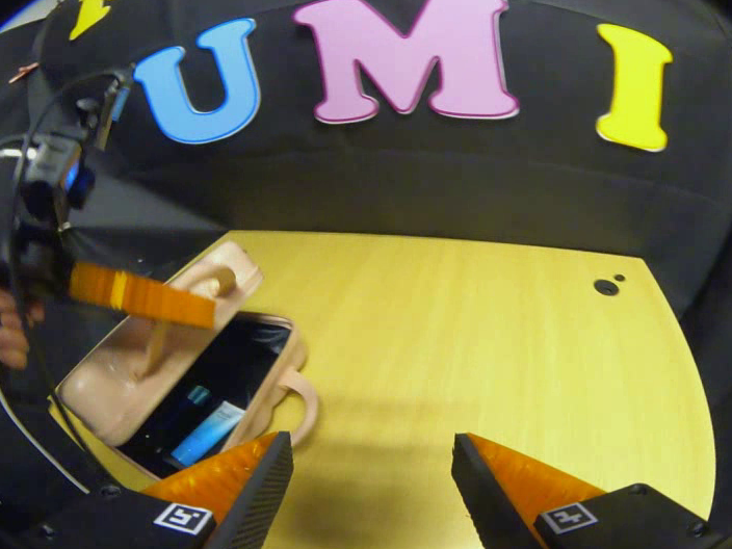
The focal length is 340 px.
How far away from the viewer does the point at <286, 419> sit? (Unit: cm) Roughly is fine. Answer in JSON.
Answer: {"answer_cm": 41}
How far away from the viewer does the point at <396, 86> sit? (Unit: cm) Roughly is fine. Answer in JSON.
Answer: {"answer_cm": 50}
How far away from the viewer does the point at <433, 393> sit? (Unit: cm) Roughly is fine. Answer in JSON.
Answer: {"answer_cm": 42}
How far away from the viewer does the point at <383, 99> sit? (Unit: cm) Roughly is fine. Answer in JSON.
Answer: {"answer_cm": 53}
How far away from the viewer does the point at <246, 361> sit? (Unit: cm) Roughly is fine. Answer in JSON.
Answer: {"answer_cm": 48}
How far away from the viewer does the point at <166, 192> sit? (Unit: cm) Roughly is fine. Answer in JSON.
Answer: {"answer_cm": 82}
